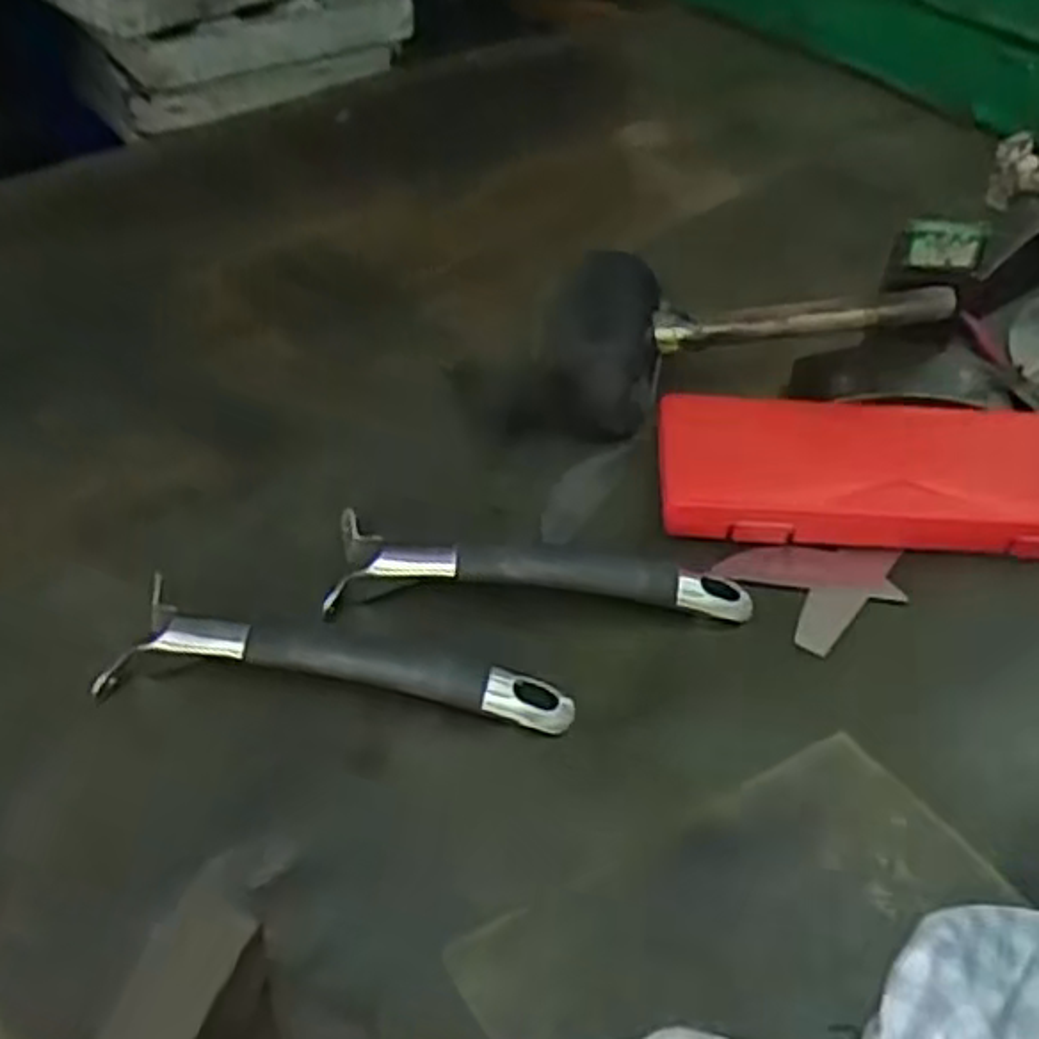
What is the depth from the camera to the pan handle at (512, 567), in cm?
55.7
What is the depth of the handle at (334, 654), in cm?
50.3
